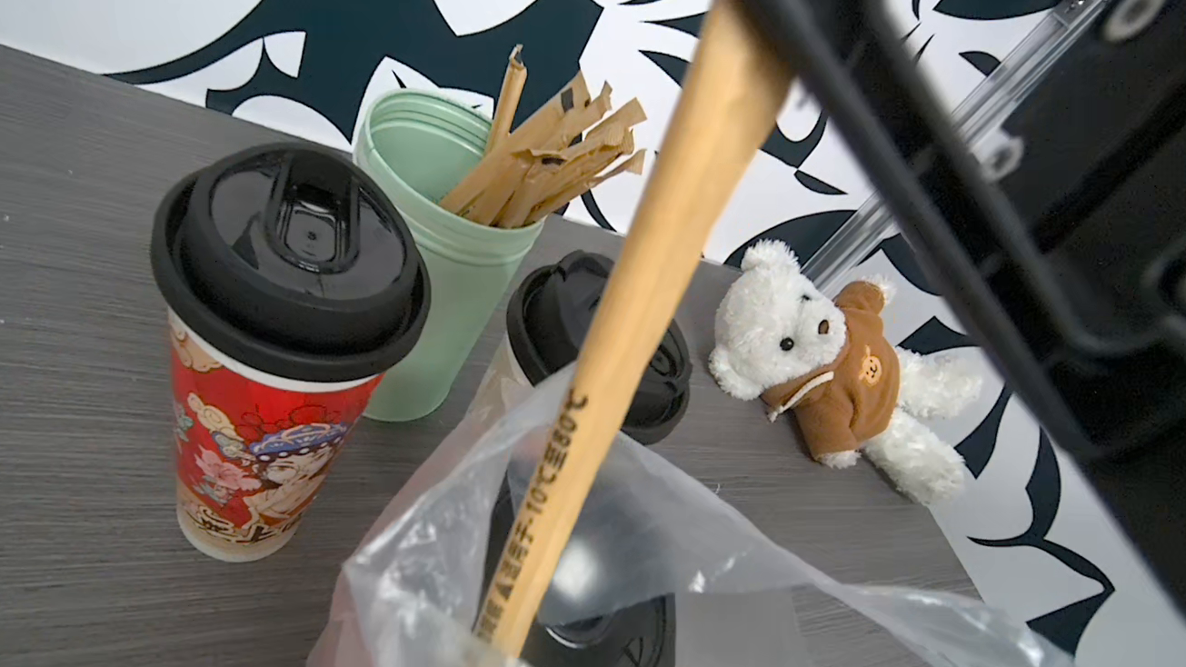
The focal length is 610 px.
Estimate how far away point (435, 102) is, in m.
0.35
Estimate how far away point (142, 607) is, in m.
0.28
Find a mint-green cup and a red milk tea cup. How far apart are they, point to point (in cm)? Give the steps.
Mint-green cup: at (421, 134), depth ≈ 35.5 cm
Red milk tea cup: at (288, 271), depth ≈ 18.4 cm
Offset in the image plane ≈ 11.3 cm
Depth offset = 35.5 - 18.4 = 17.1 cm
Distance = √(offset in the image plane² + depth offset²) = √(11.3² + 17.1²) = 20.5 cm
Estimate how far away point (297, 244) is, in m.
0.20
